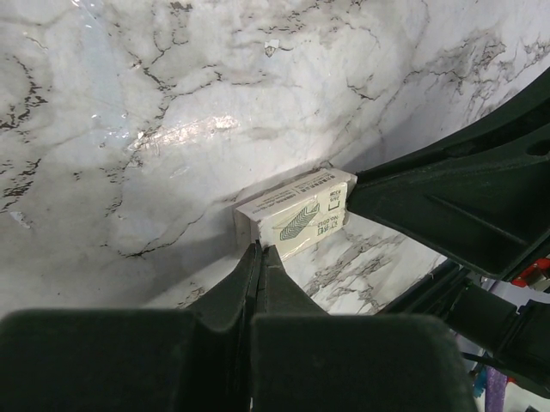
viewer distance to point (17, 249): 10.0 cm
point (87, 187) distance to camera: 10.5 cm
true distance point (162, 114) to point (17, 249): 6.0 cm
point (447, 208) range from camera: 15.8 cm
